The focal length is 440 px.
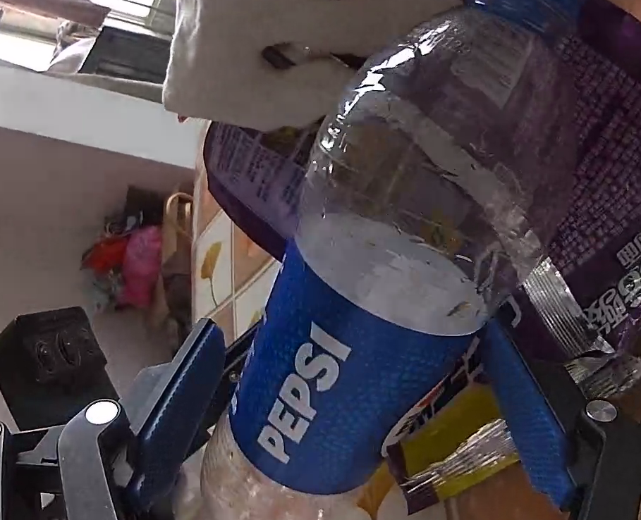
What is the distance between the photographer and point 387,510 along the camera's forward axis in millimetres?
182

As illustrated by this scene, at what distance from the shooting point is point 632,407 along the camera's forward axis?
0.098 metres

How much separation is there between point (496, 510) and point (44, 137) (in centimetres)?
151.4

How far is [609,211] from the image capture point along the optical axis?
0.097m

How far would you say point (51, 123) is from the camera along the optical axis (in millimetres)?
1211

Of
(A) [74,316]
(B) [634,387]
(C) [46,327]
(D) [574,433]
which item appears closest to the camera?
(D) [574,433]

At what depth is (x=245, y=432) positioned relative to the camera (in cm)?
11.7

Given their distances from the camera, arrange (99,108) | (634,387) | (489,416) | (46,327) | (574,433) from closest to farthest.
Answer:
(574,433) → (634,387) → (489,416) → (46,327) → (99,108)

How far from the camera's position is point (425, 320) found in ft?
0.299

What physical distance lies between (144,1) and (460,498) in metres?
2.781

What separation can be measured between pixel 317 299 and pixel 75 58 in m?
2.480

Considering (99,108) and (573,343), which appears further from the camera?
(99,108)

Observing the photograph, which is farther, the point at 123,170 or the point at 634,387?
the point at 123,170

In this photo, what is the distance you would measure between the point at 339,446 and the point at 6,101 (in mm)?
1594

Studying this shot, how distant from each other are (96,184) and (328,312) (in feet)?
5.139

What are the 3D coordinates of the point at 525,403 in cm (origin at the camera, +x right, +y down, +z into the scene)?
(4.4, 3.3, 8.5)

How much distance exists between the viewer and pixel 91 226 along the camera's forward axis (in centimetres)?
155.9

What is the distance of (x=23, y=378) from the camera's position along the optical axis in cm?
16.9

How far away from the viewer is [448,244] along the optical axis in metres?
0.085

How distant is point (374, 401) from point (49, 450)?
7.6 cm

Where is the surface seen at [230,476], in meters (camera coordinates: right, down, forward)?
(-0.028, 0.067, 0.121)

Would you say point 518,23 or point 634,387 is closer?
point 518,23

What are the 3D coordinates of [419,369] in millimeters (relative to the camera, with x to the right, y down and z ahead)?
(23, 26, 98)
